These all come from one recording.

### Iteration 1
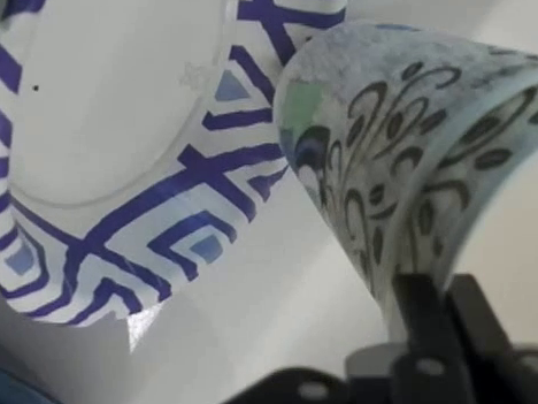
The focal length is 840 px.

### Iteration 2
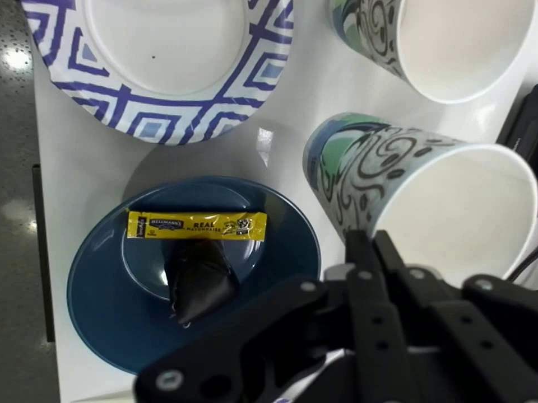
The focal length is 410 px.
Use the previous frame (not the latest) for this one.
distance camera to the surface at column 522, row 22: 307 millimeters.
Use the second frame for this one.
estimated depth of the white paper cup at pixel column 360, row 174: 177 millimeters.
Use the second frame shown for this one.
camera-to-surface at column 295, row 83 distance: 316 millimeters.
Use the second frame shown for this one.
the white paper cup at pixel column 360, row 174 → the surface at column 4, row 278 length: 1412 millimeters.
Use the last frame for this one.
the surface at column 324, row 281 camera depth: 135 millimeters.
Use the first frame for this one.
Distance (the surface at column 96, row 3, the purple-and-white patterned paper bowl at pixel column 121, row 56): 18 millimeters.
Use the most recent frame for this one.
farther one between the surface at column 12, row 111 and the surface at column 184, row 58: The surface at column 12, row 111.
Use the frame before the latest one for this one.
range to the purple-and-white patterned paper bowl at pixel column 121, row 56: 281 millimeters.
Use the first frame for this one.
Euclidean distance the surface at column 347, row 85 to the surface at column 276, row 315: 131 millimeters.
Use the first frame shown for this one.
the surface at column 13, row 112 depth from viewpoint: 262 millimeters.
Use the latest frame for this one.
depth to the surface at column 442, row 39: 255 millimeters.
